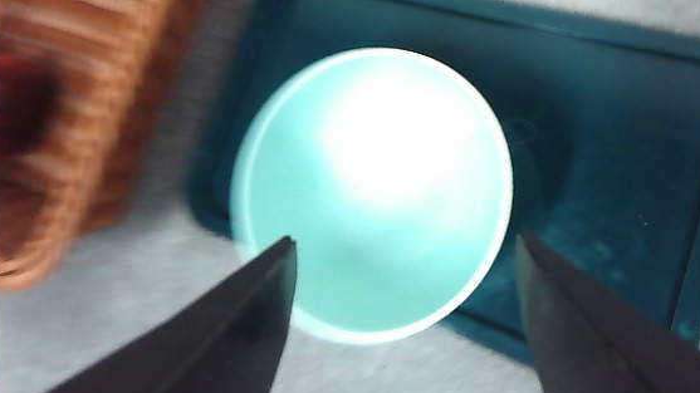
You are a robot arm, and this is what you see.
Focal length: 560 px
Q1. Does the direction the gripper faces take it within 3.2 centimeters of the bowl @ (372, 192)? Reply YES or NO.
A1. NO.

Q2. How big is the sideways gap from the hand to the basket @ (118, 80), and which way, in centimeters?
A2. From here, 14.2 centimeters left.

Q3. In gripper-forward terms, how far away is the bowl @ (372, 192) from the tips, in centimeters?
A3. I'd say 15.7 centimeters.

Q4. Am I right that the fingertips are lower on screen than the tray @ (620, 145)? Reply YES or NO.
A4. YES.

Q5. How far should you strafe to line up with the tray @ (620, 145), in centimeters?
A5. 10.0 centimeters right, approximately.

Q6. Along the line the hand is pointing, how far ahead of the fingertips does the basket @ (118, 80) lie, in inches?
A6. Roughly 6.6 inches ahead of the tips.

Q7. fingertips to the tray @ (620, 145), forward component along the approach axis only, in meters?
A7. Estimated 0.137 meters.

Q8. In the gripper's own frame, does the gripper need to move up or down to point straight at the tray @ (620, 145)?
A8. You'd move down.

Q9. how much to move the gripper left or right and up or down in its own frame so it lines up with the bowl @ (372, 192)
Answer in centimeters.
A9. Move 1.7 centimeters left and 7.2 centimeters down.

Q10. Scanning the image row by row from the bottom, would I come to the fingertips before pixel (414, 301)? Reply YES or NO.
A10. NO.

